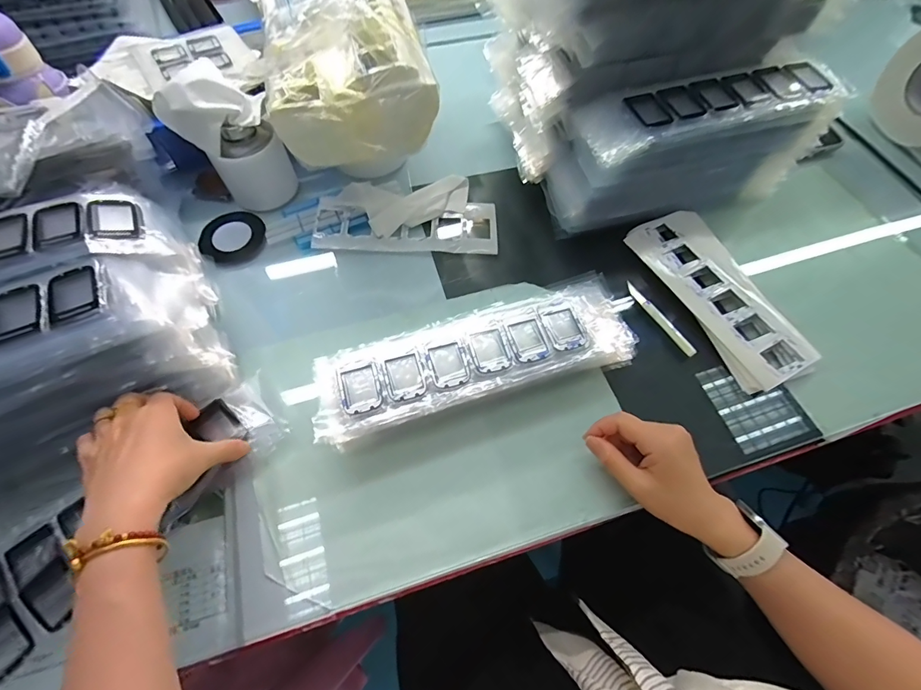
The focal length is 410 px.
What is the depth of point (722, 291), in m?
0.47
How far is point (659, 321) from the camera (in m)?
0.46
